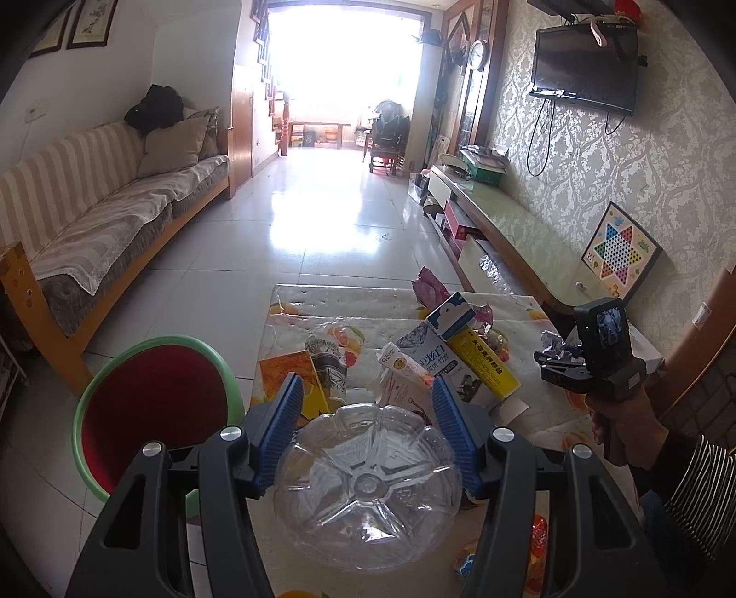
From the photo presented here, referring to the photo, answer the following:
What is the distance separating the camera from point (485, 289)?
1.077 meters

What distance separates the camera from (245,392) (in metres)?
0.779

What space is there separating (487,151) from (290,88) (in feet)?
10.135

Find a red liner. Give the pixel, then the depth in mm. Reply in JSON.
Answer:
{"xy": [153, 406], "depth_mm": 334}

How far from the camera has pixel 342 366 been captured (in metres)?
0.317

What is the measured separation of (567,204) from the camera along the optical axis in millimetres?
1019

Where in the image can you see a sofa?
(115,215)

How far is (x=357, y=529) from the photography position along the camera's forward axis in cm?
7.5

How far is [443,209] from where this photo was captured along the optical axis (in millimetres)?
1608

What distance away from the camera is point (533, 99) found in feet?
3.570

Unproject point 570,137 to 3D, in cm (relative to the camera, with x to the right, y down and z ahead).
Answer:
(96.4, -82.6, 90.3)

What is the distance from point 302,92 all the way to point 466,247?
3.863 meters

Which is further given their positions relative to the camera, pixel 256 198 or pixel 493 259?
pixel 256 198

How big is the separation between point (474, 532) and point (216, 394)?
1.147 feet

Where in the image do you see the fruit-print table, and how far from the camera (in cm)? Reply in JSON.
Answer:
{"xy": [321, 303], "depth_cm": 45.5}

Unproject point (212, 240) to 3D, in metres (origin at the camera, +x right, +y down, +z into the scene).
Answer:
(-0.905, -0.400, 1.427)

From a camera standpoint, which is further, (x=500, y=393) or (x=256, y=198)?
(x=256, y=198)

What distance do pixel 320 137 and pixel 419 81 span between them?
7.531 ft

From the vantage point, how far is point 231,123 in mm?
1649

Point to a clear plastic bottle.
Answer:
(368,482)

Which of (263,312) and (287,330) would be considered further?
(263,312)
